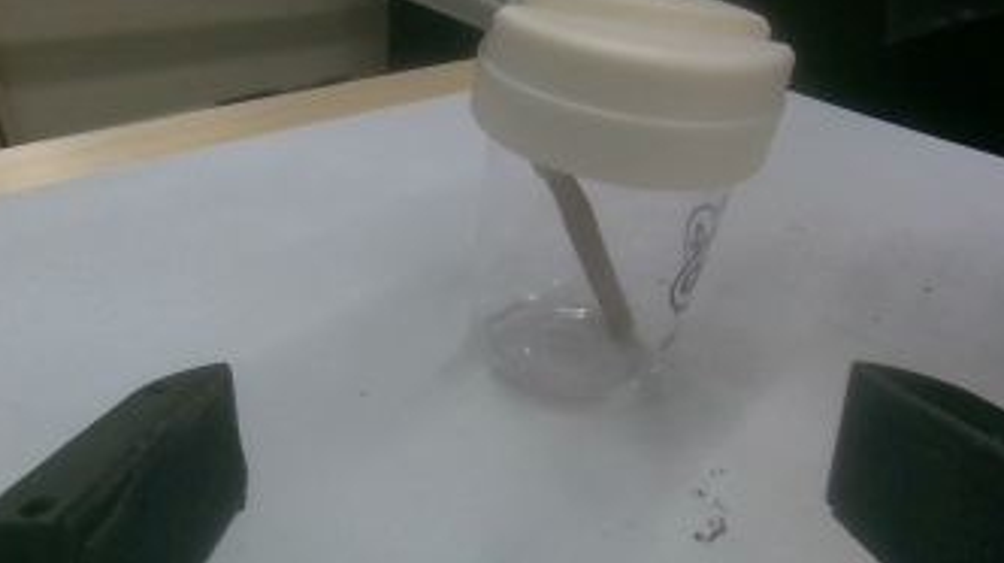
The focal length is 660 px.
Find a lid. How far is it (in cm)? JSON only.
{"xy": [630, 83], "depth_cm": 14.6}
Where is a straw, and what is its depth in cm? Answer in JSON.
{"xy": [570, 195], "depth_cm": 16.7}
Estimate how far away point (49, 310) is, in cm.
23.2
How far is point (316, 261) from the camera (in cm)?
27.2
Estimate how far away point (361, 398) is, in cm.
21.5
